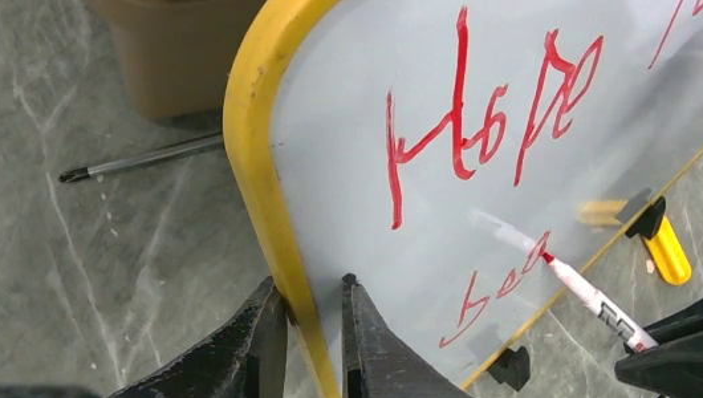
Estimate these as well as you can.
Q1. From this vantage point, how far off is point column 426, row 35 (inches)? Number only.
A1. 4.1

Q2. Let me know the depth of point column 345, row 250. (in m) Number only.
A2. 0.131

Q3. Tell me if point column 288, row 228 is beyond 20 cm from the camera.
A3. no

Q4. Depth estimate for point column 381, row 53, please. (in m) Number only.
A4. 0.100

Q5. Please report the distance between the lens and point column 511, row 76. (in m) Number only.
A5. 0.135

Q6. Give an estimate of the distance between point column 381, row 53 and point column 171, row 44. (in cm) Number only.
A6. 12.3

